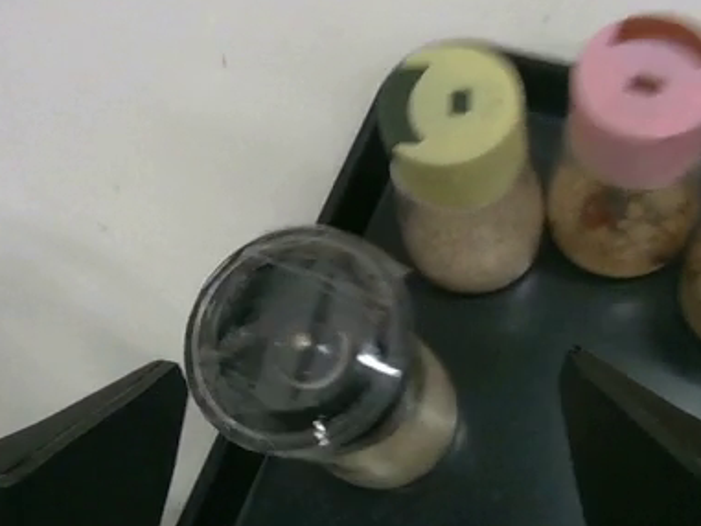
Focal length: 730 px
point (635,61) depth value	23 centimetres
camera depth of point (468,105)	24 centimetres
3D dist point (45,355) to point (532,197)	25 centimetres
